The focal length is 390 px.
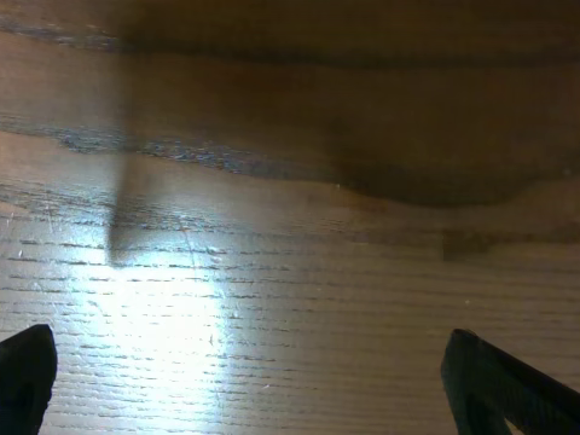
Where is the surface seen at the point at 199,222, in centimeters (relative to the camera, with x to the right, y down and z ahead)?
(-2.6, 0.2, 11.2)

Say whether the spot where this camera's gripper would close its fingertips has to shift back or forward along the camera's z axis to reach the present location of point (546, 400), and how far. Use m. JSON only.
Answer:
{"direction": "back", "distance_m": 0.025}

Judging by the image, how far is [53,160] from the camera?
0.101 meters

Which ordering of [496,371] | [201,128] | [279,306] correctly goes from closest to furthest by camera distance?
[496,371] → [201,128] → [279,306]

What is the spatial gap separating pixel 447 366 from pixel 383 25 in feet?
0.278

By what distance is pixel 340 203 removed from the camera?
11.4 cm

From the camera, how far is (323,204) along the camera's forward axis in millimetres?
114

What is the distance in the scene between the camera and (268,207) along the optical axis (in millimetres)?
112

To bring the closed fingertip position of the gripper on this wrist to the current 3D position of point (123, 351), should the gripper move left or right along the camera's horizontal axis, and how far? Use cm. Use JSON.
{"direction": "left", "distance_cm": 4.5}

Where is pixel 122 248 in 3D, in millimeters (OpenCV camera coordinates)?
(-50, 9, 112)

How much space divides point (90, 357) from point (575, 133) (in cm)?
16.0

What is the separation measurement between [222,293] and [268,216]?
2.9 centimetres

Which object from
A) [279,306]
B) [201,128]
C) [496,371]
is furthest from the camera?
[279,306]

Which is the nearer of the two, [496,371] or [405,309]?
[496,371]

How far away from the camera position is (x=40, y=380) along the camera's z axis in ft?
0.275

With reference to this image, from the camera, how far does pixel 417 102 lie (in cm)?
10.6

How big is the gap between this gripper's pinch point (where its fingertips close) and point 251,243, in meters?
0.034

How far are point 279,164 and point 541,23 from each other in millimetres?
73

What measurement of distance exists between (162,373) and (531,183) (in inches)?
5.08

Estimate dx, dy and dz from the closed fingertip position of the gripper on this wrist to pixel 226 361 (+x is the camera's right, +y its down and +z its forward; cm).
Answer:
(-1.1, 1.4, 3.6)

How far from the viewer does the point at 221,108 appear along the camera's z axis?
0.331ft

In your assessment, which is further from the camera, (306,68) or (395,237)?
(395,237)

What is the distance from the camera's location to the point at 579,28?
10.4 centimetres

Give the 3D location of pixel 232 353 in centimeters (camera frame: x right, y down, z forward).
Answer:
(-1.9, 4.5, 13.0)

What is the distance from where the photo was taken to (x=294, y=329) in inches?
5.06

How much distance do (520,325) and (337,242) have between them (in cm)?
7.0

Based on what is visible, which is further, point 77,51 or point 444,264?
point 444,264
